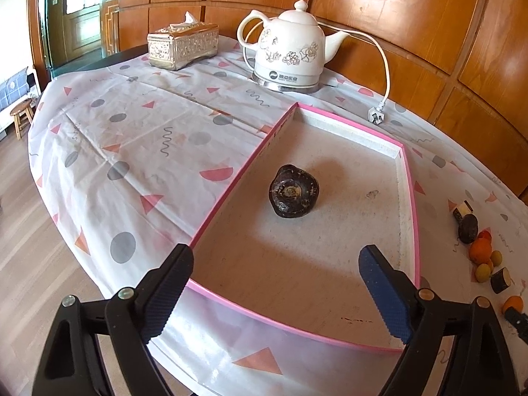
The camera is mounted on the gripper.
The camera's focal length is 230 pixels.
Which is physically smaller: the dark round fruit at pixel [292, 189], or the patterned tissue box at pixel [178, 44]? Return JSON. -> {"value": "dark round fruit"}
For the patterned tissue box at pixel [178, 44] to end up at the white ceramic kettle, does it shift right or left? Return JSON. -> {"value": "right"}
As seen in the frame, should the dark round fruit at pixel [292, 189] be carried up or down to reach the shallow pink-rimmed box at pixel [290, 274]? Return JSON. -> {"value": "down"}
If the shallow pink-rimmed box at pixel [290, 274] stays put, does the white ceramic kettle need a nudge closer to the camera or farther from the camera to meet it? Return JSON. -> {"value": "closer"}
To reach where the white ceramic kettle sits, must the dark round fruit at pixel [292, 189] move closer to the camera or farther from the camera? Return JSON. -> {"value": "farther"}
